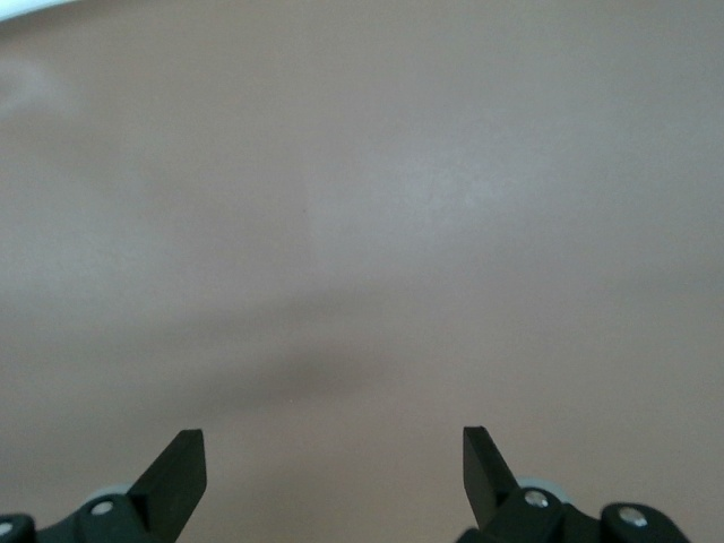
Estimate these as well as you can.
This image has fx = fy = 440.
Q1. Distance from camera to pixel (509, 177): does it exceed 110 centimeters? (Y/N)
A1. N.

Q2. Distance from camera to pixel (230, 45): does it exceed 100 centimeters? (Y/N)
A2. N.

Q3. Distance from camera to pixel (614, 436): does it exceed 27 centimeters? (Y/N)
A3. Y.

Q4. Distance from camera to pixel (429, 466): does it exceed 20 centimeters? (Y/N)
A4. Y.

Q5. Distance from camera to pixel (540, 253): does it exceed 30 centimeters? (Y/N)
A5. Y.

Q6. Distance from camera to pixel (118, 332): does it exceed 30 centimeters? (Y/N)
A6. Y.

